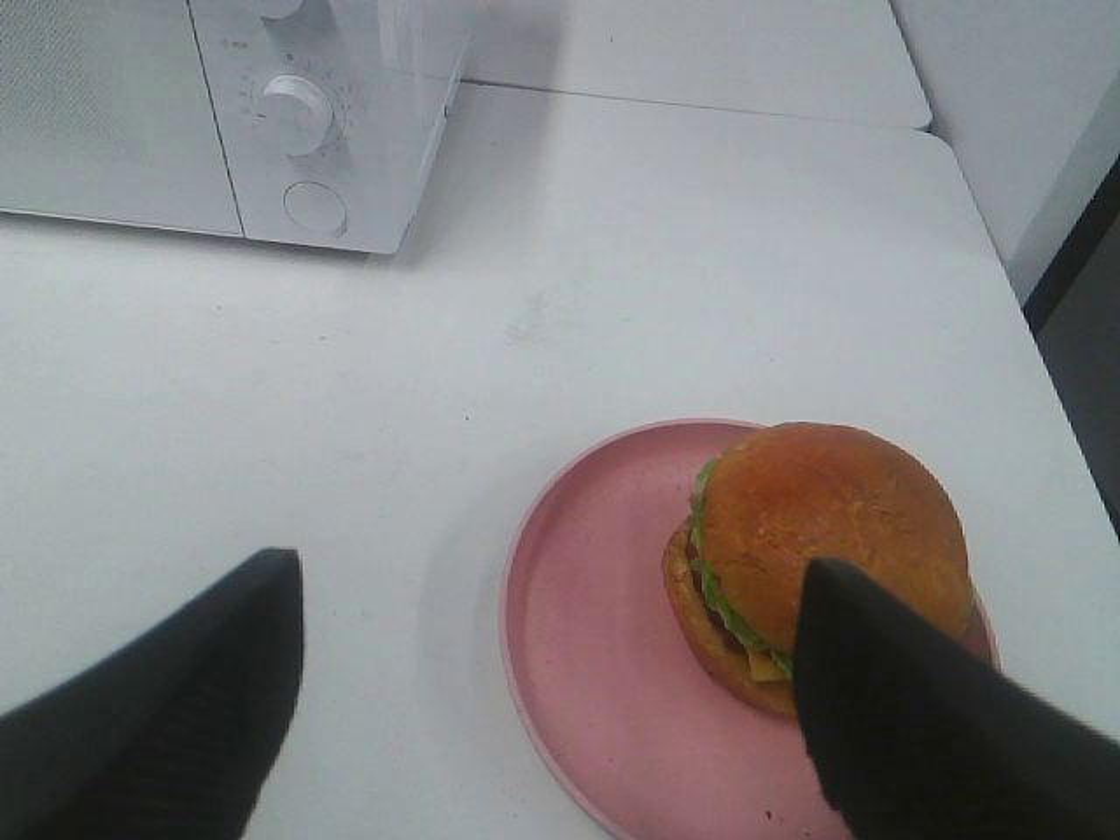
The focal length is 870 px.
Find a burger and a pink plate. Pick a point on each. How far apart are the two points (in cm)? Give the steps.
Burger: at (823, 525), depth ~ 31.3 cm
Pink plate: at (597, 615), depth ~ 38.1 cm
Offset in the image plane ~ 9.2 cm
Depth offset = 38.1 - 31.3 = 6.8 cm
Total distance = sqrt(offset in the image plane**2 + depth offset**2) = sqrt(9.2**2 + 6.8**2) = 11.4 cm
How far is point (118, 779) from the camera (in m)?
0.07
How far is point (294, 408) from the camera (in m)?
0.46
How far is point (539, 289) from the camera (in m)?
0.54
